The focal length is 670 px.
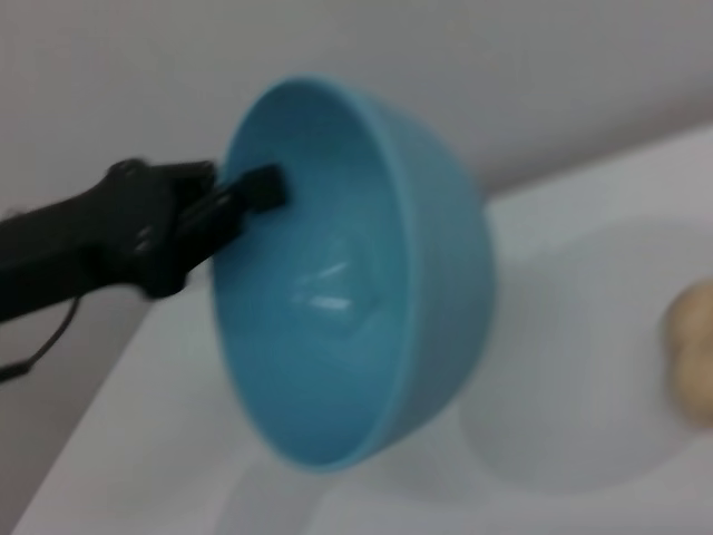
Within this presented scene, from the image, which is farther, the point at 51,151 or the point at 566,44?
the point at 51,151

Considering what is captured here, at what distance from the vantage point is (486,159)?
48.9 cm

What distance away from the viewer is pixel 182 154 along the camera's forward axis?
603 millimetres

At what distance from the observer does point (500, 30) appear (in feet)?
1.307

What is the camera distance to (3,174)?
2.224ft

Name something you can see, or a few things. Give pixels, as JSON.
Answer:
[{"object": "bowl", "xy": [368, 289]}]

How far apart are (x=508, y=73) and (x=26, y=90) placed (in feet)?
1.355

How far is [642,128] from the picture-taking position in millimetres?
429

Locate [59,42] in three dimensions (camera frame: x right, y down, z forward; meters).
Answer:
(-0.236, -0.176, 0.528)

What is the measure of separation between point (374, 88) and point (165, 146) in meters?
0.228

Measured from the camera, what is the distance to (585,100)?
424 millimetres

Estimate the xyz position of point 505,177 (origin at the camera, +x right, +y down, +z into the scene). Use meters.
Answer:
(0.104, -0.067, 0.498)

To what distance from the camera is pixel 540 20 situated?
385 millimetres

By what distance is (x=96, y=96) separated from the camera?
22.42 inches

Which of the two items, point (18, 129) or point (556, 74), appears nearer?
point (556, 74)

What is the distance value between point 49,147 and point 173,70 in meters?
0.188

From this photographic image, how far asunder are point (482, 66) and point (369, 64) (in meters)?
0.077
